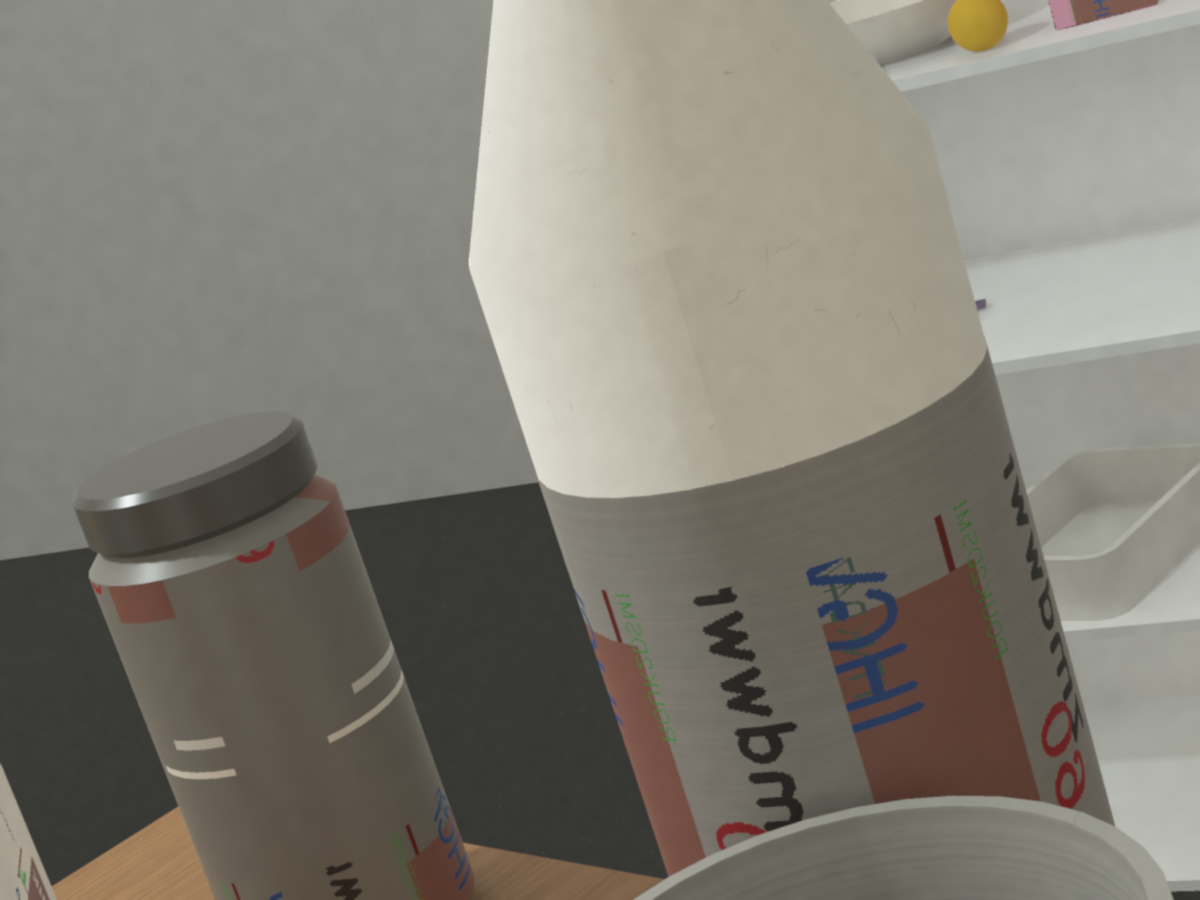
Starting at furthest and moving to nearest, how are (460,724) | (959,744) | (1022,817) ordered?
(460,724) → (959,744) → (1022,817)

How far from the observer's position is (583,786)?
2.13m

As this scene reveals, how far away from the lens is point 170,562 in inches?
20.20

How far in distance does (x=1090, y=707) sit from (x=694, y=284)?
1.69 metres

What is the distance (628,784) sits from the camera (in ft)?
6.89

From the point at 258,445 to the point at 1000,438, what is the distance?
8.72 inches

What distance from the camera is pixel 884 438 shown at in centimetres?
33.1

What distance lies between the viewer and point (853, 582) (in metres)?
0.33

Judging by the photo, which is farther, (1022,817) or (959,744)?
(959,744)

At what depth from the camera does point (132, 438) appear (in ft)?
11.40

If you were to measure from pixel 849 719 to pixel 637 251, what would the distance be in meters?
0.08

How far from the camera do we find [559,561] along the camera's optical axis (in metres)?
2.80

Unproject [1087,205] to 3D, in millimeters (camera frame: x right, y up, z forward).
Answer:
(389, 195, 1780)

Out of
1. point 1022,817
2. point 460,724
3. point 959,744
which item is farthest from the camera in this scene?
point 460,724

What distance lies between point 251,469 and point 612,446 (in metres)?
0.20

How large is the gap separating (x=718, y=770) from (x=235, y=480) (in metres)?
0.20

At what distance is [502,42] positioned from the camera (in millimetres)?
338

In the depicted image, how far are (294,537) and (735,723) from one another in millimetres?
199

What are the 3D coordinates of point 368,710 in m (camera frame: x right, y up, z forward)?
(-0.055, -0.062, 0.533)

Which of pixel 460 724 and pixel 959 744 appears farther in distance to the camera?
pixel 460 724

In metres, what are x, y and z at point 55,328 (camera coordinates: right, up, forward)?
(-0.843, 0.188, 3.457)

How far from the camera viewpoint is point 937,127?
5.936 feet
